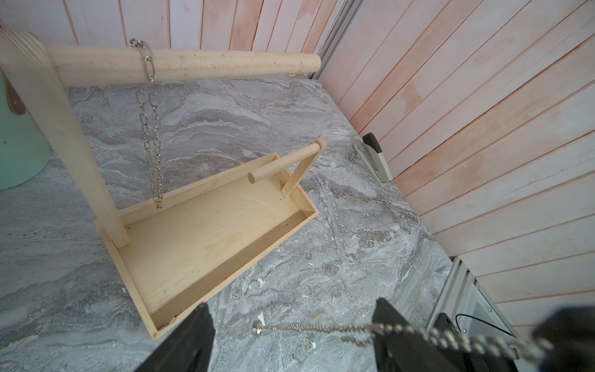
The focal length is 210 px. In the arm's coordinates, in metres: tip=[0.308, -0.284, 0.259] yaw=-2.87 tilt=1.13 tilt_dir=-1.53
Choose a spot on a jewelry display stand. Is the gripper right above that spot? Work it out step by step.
Jewelry display stand: pixel (182, 248)
Going straight down, the gripper lands at: (214, 333)
Gap right in the image ≈ -0.065 m
Gap up in the image ≈ 0.096 m
Image right, in the arm's axes = (cos(yaw), sin(yaw)) = (cos(-2.87), sin(-2.87)) = (-0.963, -0.268)
Image up, in the arm's axes = (-sin(yaw), cos(yaw)) = (0.268, -0.963)
Move = gap right × image right + gap up × image up = -0.065 × (-0.963, -0.268) + 0.096 × (0.268, -0.963) = (0.088, -0.075) m
Target = tip + move = (0.308, -0.284) + (0.088, -0.075) = (0.396, -0.359) m
Distance to move = √(0.088² + (-0.075)²) = 0.116 m
Lined up (within 0.02 m)? 0.116 ≥ 0.02, so no
